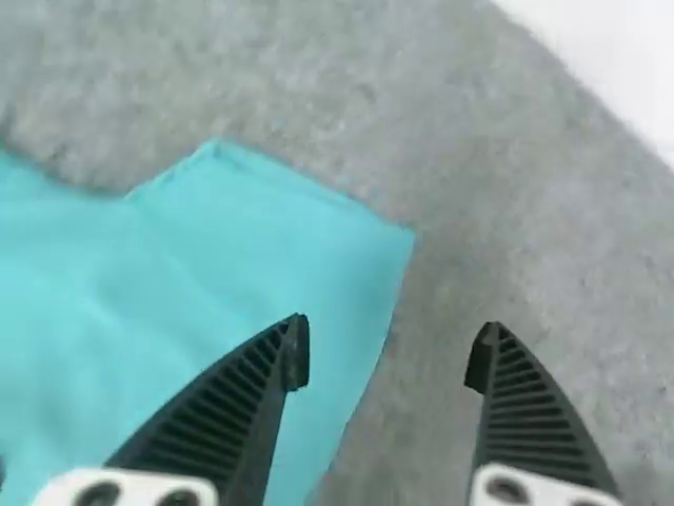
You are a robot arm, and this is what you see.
Q1. Can you tell how far point x=407, y=102 is from the camera? Report lengths in inches.
A1. ~9.6 inches

Q2. I'd like the distance from the camera to point x=432, y=53. Report lengths in inches.
A2. ~9.8 inches

Q3. Does point x=642, y=361 lie farther from the camera than point x=30, y=441?
A3. yes

Q4. Estimate the real-world distance between point x=459, y=474 and point x=30, y=441. Report lengths in inches.
A4. ~7.9 inches

Q5. From the camera, how far is point x=459, y=474? Report lengths in inches.
A5. ~9.9 inches

Q6. the camera and point x=133, y=133 less than 10 inches apart?
A6. yes

Q7. How far would I have to move to get from point x=407, y=102 to point x=133, y=133 in a straight line? Report lengths in inches.
A7. ~5.2 inches

Q8. need distance point x=58, y=153 to point x=642, y=361
Report lengths in inches.
A8. ~13.1 inches

